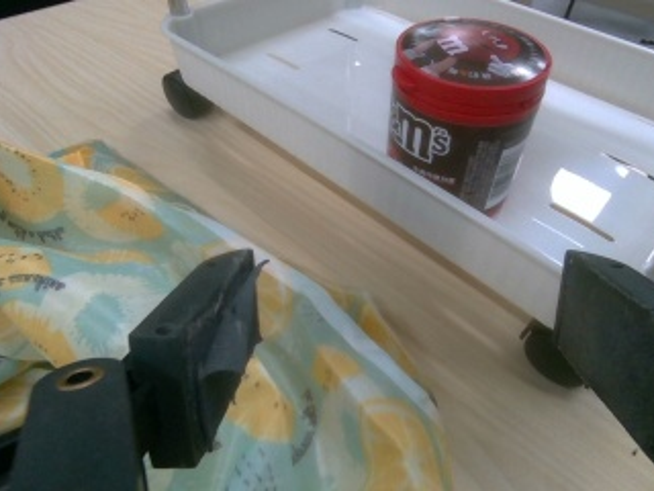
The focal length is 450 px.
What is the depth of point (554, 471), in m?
0.180
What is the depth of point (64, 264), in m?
0.168
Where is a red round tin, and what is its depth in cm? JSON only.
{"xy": [473, 66], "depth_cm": 17.4}
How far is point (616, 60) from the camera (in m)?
0.292
